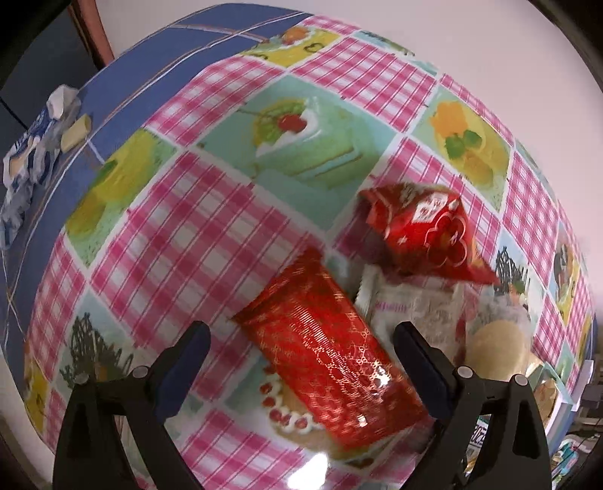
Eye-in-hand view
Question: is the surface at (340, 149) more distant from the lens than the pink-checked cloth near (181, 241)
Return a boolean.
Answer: true

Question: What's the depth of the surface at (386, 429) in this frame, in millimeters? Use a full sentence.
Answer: The surface at (386, 429) sits 93 millimeters from the camera.

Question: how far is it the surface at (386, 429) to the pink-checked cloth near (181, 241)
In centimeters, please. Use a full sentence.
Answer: In the real scene, the surface at (386, 429) and the pink-checked cloth near (181, 241) are separated by 15.3 centimeters, point to point.

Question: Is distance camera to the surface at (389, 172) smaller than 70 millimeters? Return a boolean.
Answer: false

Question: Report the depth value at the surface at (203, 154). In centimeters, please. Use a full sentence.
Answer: The surface at (203, 154) is at a depth of 12.5 centimeters.

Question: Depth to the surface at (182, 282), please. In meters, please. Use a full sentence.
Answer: Looking through the camera, the surface at (182, 282) is about 0.112 meters away.

